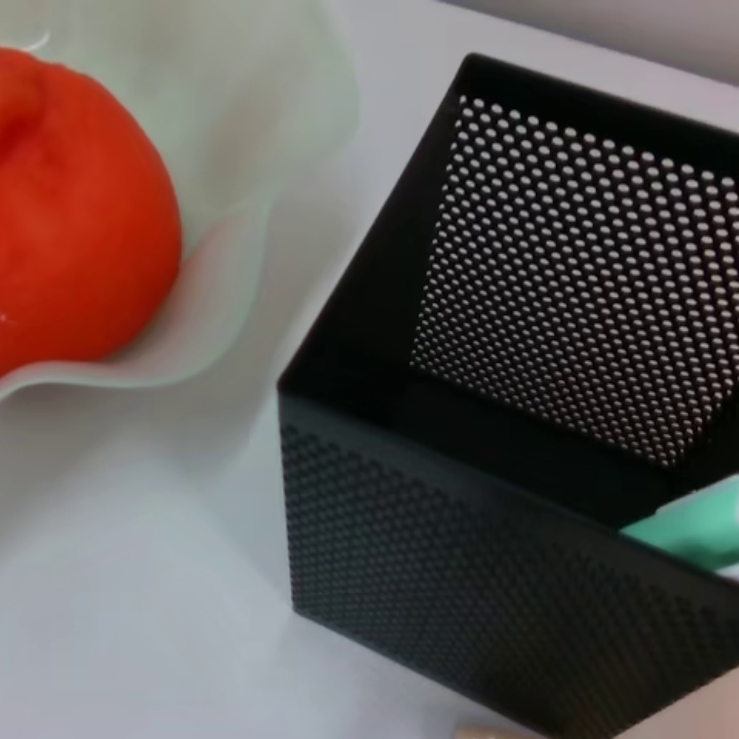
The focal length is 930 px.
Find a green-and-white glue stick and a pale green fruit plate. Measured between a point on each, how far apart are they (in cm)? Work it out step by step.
Green-and-white glue stick: pixel (690, 531), depth ≈ 11.8 cm
Pale green fruit plate: pixel (222, 262), depth ≈ 22.1 cm
Difference in the image plane ≈ 7.8 cm
Depth difference = 22.1 - 11.8 = 10.3 cm
Total distance = √(difference in the image plane² + depth difference²) = √(7.8² + 10.3²) = 12.9 cm
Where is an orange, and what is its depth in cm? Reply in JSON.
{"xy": [6, 233], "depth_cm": 21.9}
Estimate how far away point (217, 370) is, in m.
0.255
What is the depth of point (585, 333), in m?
0.196
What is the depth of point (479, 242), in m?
0.188
